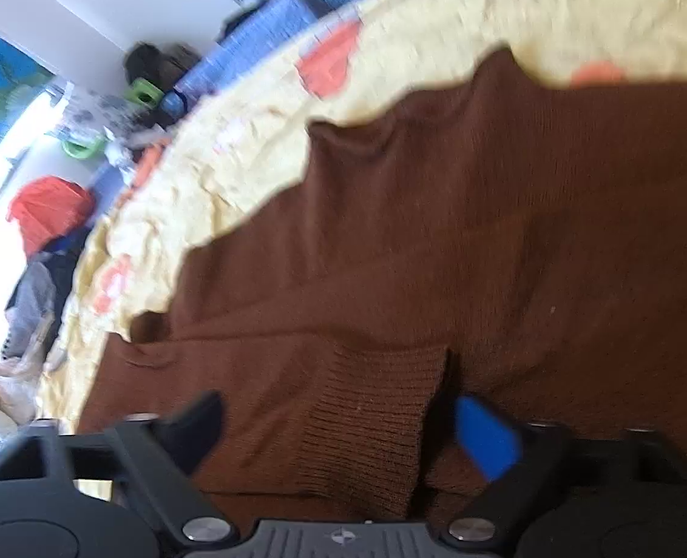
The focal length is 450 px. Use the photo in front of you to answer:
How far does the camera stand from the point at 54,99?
208.1cm

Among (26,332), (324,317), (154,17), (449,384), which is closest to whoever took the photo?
(449,384)

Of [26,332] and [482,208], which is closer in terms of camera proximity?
[482,208]

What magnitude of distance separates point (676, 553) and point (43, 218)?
1643 mm

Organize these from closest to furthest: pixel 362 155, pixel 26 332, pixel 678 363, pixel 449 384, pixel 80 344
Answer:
1. pixel 678 363
2. pixel 449 384
3. pixel 362 155
4. pixel 80 344
5. pixel 26 332

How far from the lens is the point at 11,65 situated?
6.116ft

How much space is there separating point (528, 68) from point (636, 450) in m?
0.223

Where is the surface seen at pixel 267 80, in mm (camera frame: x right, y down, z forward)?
(-96, -252, 533)

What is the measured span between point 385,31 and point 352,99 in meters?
0.098

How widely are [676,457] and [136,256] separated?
56.9 centimetres

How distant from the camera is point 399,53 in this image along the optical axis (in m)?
0.338

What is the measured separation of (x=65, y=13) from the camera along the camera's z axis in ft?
7.026

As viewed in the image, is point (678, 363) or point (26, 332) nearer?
point (678, 363)

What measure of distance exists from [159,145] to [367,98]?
0.541 metres

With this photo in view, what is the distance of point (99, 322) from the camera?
51.9 cm

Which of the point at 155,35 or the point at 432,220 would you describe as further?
the point at 155,35

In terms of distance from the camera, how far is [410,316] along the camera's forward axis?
18.9 centimetres

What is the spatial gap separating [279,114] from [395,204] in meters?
0.260

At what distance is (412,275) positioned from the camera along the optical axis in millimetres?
199

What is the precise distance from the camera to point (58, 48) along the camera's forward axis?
82.94 inches

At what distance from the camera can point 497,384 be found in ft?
0.491

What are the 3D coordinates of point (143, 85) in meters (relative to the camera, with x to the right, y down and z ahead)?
(-1.163, -1.139, 2.301)

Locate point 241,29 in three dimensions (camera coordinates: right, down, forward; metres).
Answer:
(-0.211, -0.520, 0.824)
